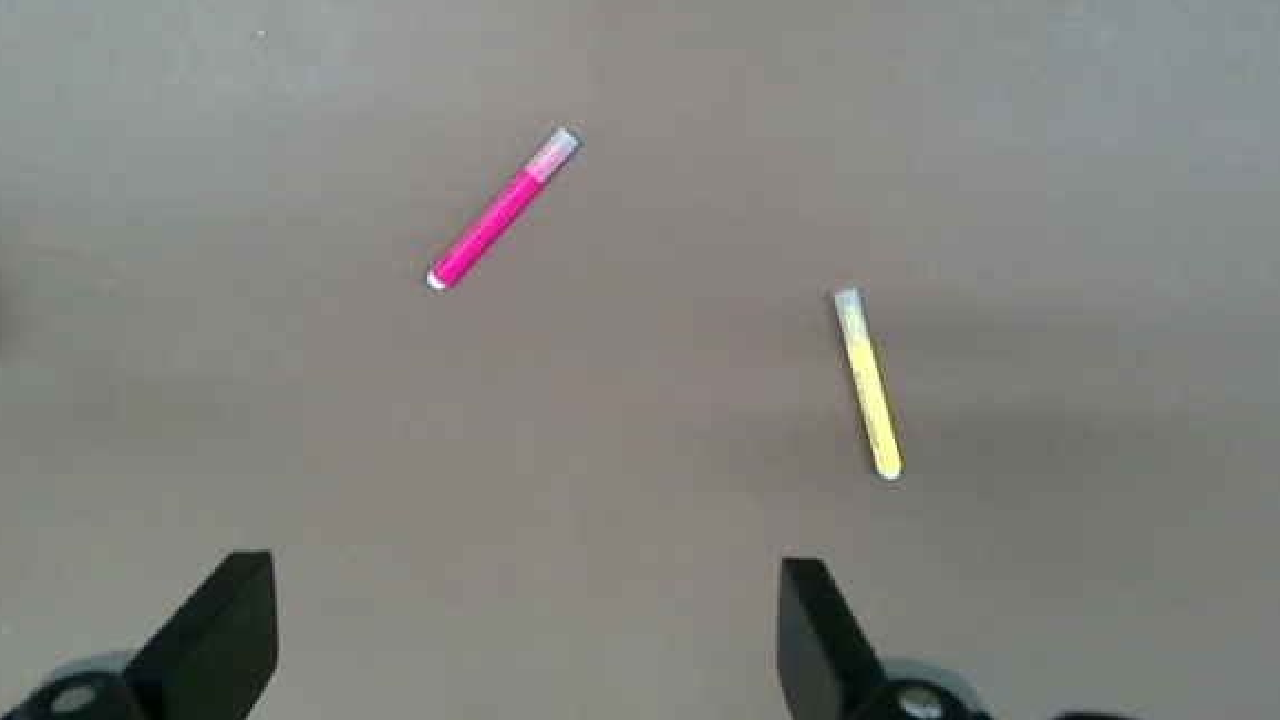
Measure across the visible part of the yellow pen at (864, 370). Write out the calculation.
Physical size: about 13.1 cm
Edges: (845, 291), (891, 476)
Size in pixels = sqrt((891 - 845)^2 + (476 - 291)^2) = 191 px
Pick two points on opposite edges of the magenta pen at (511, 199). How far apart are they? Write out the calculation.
Physical size: about 13.4 cm
Edges: (432, 286), (571, 134)
Size in pixels = sqrt((571 - 432)^2 + (286 - 134)^2) = 206 px
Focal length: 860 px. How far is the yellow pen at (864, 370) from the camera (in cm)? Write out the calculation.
Depth = focal length * physical size / size in pixels = 860 * 13.1 / 191 = 59.0 cm
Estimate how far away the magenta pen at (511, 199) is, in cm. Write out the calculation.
Depth = focal length * physical size / size in pixels = 860 * 13.4 / 206 = 55.9 cm
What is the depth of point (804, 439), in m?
0.582
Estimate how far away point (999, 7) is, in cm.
53.7
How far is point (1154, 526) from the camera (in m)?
0.586
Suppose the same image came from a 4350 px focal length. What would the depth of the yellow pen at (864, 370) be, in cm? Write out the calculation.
Depth = focal length * physical size / size in pixels = 4350 * 13.1 / 191 = 298.4 cm
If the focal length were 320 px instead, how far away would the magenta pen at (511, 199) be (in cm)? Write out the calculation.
Depth = focal length * physical size / size in pixels = 320 * 13.4 / 206 = 20.8 cm
